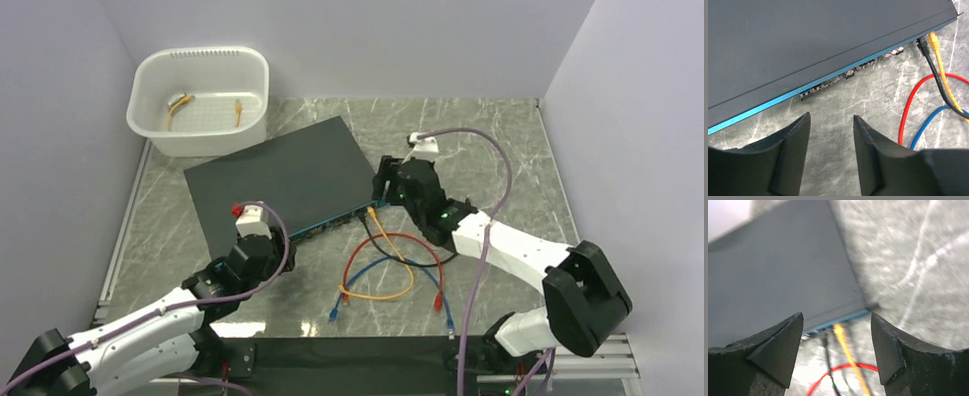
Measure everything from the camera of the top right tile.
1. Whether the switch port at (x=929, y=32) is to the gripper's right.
Yes.
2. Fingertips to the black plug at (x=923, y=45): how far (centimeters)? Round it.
20 centimeters.
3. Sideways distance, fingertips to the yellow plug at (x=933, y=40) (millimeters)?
160 millimeters right.
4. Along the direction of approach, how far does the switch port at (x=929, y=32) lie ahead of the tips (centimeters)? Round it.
15 centimeters.
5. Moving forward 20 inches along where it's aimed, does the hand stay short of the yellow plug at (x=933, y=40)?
No.
